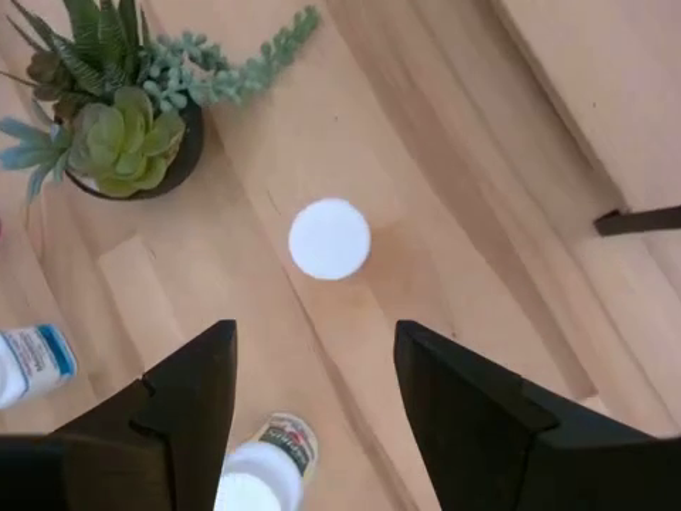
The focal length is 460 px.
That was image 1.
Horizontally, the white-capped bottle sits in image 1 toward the left.
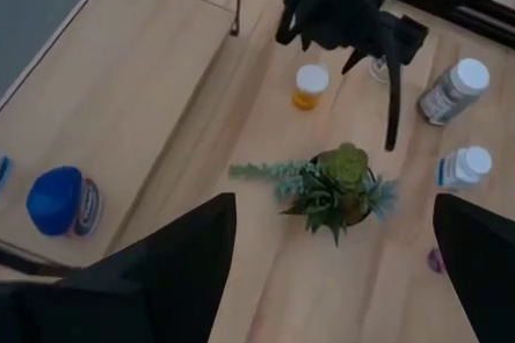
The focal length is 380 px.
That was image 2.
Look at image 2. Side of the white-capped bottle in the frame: right.
